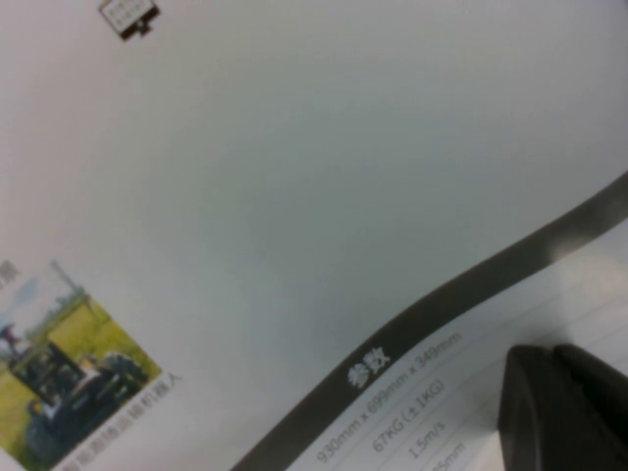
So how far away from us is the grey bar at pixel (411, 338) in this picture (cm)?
11.6 centimetres
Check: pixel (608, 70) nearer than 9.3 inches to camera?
yes
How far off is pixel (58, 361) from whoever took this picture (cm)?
10.5 centimetres
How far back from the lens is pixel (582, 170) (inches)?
4.6 inches
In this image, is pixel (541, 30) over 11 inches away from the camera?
no
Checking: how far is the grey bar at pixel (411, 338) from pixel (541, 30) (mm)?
63 millimetres
